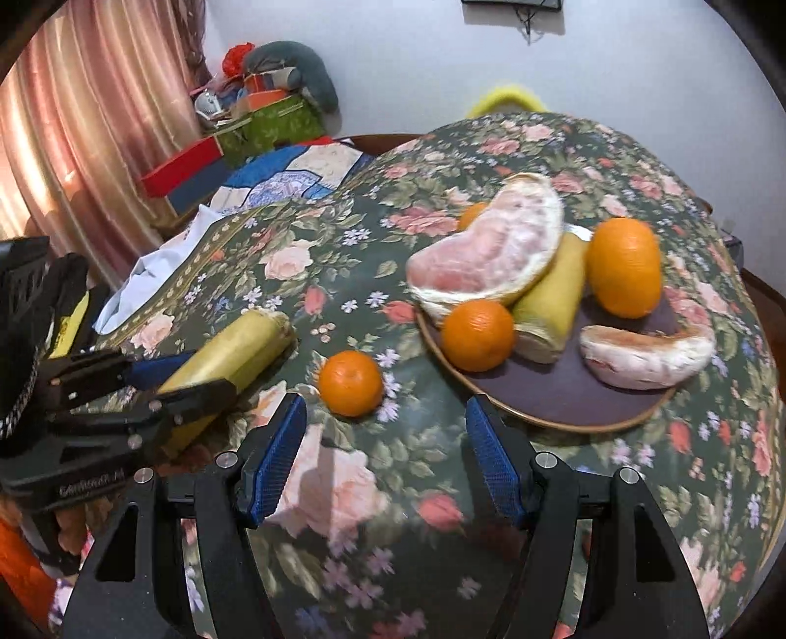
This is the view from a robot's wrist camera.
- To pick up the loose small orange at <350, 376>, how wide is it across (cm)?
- About 3.4 centimetres, judging by the image.
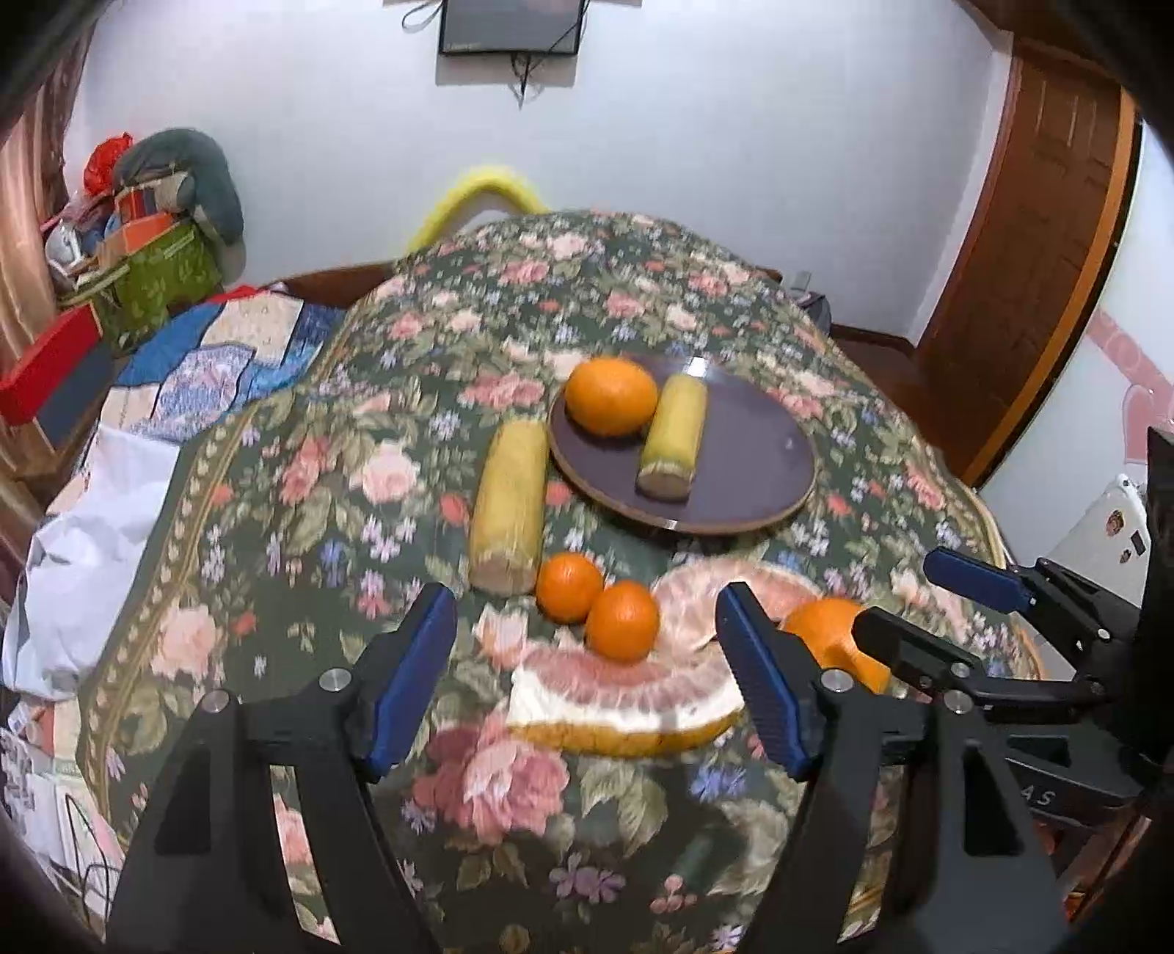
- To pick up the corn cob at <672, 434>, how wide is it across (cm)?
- About 3.4 centimetres, judging by the image.
